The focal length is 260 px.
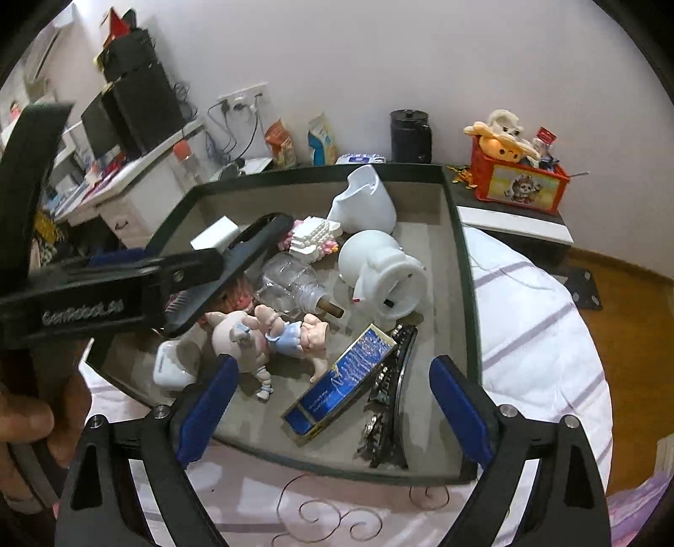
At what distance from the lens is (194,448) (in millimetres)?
63

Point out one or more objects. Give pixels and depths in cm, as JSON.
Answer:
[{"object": "blue box", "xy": [341, 378], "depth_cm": 14.0}]

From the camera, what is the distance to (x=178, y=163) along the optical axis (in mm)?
842

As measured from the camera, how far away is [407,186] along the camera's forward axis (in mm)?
222

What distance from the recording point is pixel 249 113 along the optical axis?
0.868 metres

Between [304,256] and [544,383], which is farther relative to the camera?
[304,256]

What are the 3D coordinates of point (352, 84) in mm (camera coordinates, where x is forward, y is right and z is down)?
(712, 72, -725)

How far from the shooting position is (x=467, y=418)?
2.82 inches

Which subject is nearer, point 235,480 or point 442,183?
point 235,480

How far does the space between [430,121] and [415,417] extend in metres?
0.969

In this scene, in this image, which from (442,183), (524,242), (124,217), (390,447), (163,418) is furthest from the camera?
(124,217)

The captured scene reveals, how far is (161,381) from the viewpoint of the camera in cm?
16.1

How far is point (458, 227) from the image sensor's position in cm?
15.9

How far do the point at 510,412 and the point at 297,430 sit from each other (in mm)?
111

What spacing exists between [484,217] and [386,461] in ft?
2.497

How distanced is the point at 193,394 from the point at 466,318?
135mm

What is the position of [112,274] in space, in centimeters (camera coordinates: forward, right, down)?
(7.2, -8.3, -0.6)

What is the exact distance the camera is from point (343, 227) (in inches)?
8.52
